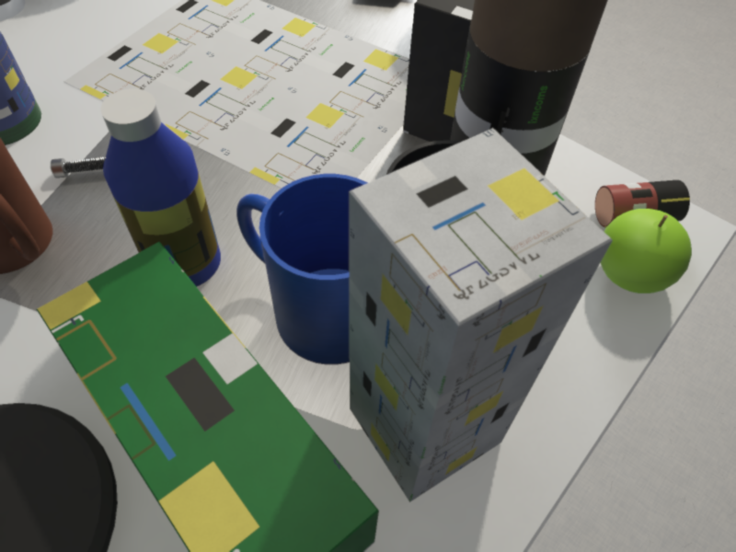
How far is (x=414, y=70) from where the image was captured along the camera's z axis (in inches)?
19.71

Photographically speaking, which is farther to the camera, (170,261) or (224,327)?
(170,261)

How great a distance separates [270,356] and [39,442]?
146 mm

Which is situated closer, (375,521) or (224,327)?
(375,521)

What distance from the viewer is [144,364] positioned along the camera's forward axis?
1.123 ft

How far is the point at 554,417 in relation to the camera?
0.404 meters

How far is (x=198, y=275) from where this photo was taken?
0.448 metres

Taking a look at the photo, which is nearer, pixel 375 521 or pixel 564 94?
pixel 375 521

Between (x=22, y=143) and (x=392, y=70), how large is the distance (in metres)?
0.340

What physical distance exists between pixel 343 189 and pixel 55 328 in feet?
0.612

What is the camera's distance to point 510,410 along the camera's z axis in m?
0.339

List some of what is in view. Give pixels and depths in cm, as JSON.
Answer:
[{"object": "box", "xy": [458, 302], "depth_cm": 20.8}, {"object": "bottle", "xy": [158, 184], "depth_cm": 37.1}, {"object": "battery", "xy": [642, 198], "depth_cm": 47.5}]

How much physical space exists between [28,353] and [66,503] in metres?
0.121

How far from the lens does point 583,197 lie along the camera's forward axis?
51.7 centimetres

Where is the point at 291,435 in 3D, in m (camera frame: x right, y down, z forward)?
(-0.039, 0.082, 0.321)

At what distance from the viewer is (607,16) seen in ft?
6.509

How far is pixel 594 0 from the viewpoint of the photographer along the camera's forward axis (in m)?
0.343

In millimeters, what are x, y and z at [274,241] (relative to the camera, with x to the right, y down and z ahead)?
(-59, -22, 395)
